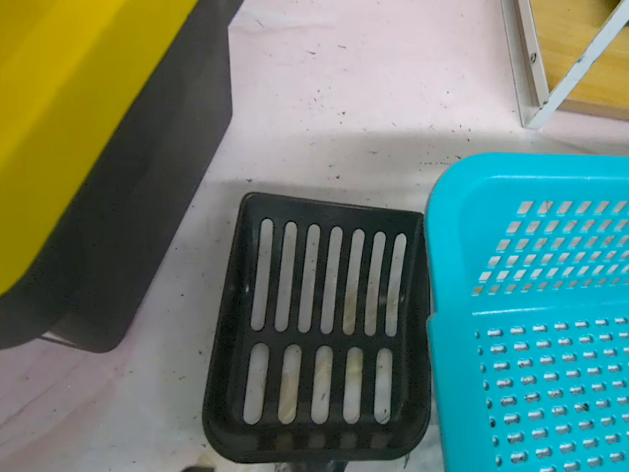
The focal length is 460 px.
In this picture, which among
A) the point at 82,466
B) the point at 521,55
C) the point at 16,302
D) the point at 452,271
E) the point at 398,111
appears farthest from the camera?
the point at 521,55

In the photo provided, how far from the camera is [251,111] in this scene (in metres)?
0.307

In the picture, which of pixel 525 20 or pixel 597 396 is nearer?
pixel 597 396

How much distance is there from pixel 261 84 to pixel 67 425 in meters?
0.198

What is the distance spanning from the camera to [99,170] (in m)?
0.142

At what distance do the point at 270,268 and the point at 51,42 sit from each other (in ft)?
0.500

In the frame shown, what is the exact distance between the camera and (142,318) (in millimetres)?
256

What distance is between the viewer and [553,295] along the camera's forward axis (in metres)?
0.249

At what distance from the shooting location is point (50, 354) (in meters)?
0.248

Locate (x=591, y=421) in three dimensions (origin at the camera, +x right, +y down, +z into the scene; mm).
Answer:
(151, 97, 228)

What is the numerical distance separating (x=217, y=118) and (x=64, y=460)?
0.159 metres

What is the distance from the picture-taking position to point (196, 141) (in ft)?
0.816

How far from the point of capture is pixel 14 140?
11.3 cm

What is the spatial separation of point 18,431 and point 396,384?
0.530 ft

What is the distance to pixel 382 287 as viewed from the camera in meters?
0.258

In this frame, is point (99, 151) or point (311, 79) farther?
point (311, 79)

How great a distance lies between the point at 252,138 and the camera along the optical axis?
0.980ft

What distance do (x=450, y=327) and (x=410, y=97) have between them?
204 mm

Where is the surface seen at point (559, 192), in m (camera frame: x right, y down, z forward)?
(0.107, -0.018, 0.184)

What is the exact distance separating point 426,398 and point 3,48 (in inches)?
7.81

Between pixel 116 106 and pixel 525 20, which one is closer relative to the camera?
pixel 116 106

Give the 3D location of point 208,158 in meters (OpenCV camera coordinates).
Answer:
(-0.053, -0.040, 0.281)

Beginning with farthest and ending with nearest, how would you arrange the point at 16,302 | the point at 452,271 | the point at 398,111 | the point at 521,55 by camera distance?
the point at 521,55 → the point at 398,111 → the point at 452,271 → the point at 16,302
